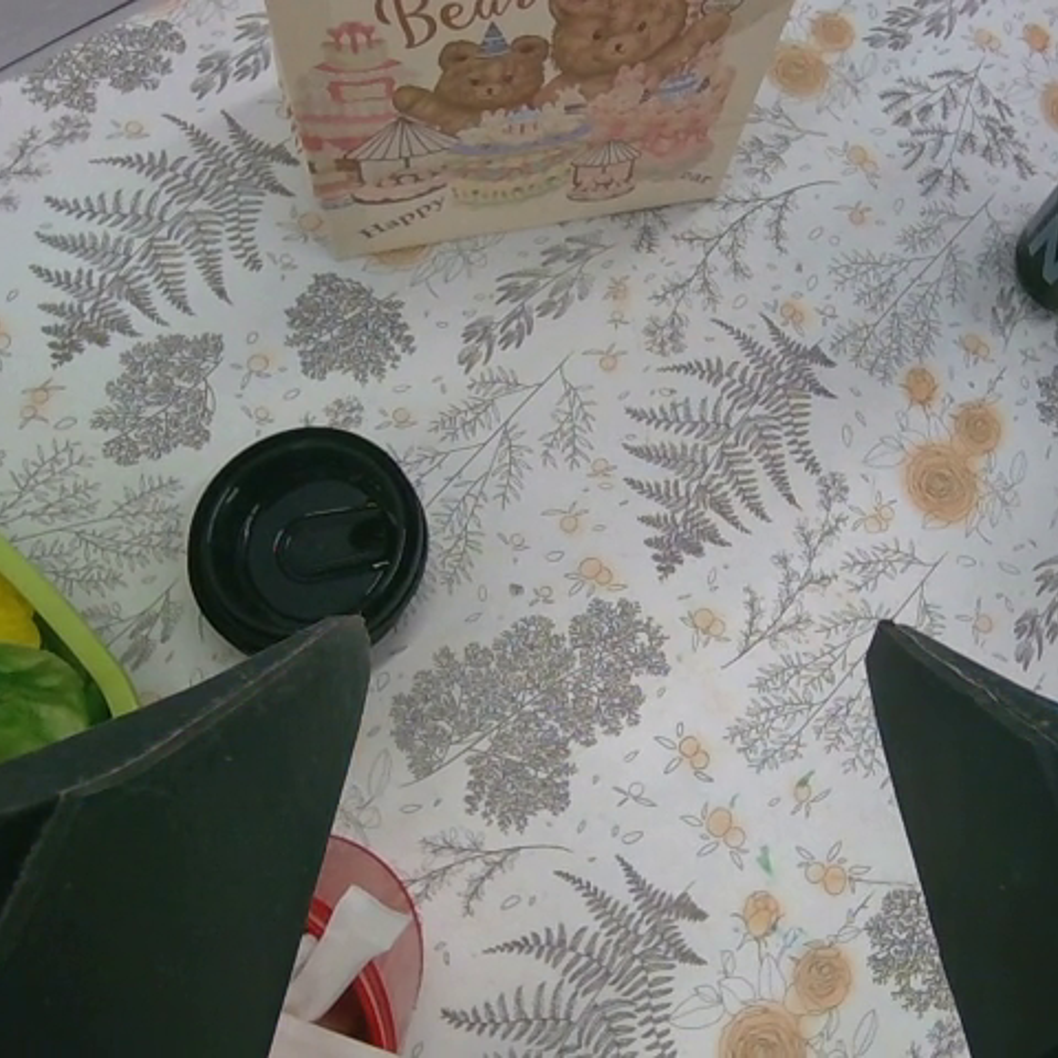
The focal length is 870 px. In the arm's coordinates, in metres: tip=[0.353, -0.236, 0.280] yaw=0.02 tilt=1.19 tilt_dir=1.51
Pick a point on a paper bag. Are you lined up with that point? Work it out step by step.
Paper bag: at (512, 109)
Where the gripper would land if it went straight down: (516, 742)
Error right in the picture ≈ -0.020 m
Error up in the picture ≈ 0.249 m
Picture right, in the arm's axes = (cos(yaw), sin(yaw)) = (cos(0.02), sin(0.02)) = (1.000, 0.020)
Picture up, in the arm's axes = (-sin(yaw), cos(yaw)) = (-0.020, 1.000)
Move = error right · picture right + error up · picture up = -0.020 · (1.000, 0.020) + 0.249 · (-0.020, 1.000) = (-0.025, 0.249) m
New position = tip + move = (0.353, -0.236) + (-0.025, 0.249) = (0.328, 0.013) m
Distance to move = √((-0.025)² + 0.249²) = 0.250 m
Lined up (within 0.02 m)? 0.250 ≥ 0.02, so no
